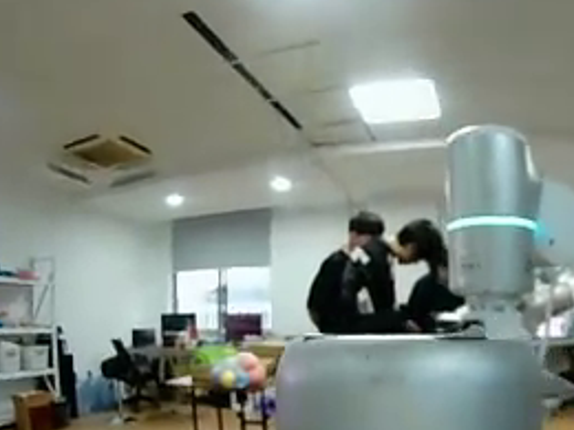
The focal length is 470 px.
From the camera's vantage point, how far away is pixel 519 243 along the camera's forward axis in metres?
0.44

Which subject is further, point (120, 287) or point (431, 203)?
point (120, 287)

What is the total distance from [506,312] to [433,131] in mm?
3614

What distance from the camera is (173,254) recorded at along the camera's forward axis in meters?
6.01

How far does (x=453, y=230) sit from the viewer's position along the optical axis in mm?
483

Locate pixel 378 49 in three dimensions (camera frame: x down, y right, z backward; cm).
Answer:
(-103.3, 50.4, -273.5)

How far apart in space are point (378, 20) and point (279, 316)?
3617 mm

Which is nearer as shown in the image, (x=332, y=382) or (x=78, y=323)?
(x=332, y=382)

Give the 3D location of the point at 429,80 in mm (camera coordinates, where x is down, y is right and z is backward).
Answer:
(-951, 919, -3031)

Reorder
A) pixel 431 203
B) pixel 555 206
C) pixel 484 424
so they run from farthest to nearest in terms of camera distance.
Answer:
1. pixel 431 203
2. pixel 555 206
3. pixel 484 424

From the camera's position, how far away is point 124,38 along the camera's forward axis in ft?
8.38

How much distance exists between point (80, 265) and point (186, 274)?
1406 mm

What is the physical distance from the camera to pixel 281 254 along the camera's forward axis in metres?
5.42

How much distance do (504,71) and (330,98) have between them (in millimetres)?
1256

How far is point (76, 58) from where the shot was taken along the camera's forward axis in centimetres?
267.3

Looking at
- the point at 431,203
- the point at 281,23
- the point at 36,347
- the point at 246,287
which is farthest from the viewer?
the point at 246,287

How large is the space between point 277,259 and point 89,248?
2.27m

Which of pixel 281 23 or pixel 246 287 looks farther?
pixel 246 287

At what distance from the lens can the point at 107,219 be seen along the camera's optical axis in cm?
548.2

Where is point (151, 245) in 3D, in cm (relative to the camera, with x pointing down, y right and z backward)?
(34.1, -180.4, -600.7)

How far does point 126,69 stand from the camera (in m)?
2.88

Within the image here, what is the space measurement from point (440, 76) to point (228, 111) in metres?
1.59

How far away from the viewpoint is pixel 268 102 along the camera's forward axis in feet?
11.31
